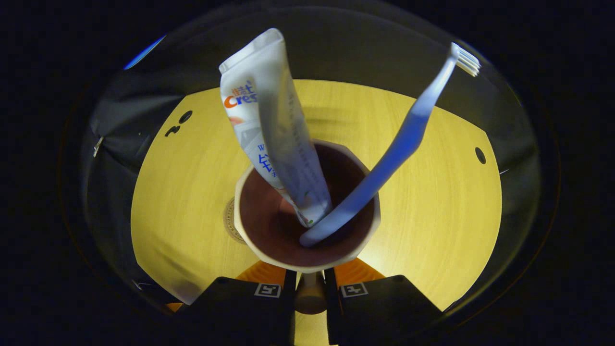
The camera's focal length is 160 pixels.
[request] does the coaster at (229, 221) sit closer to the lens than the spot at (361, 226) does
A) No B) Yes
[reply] A
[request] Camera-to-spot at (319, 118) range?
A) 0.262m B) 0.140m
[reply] A
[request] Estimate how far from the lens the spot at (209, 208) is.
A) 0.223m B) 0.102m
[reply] A
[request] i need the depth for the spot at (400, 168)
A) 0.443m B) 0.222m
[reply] B
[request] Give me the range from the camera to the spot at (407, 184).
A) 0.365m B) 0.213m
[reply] B
